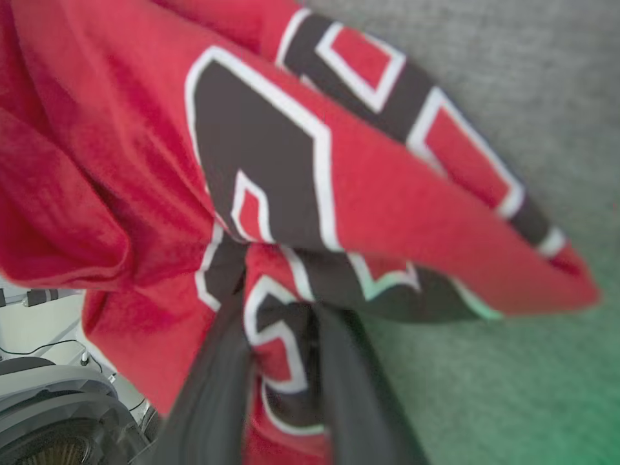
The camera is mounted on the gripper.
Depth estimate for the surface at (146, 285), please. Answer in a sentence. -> The camera is 4.4 in from the surface at (146, 285).
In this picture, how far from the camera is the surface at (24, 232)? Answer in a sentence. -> I'd estimate 4.2 in.
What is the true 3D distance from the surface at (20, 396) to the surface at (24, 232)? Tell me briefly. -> approx 9.6 in
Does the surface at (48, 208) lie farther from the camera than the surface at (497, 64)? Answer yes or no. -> Yes.
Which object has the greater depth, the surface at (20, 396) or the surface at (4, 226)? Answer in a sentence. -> The surface at (20, 396), it's more distant.
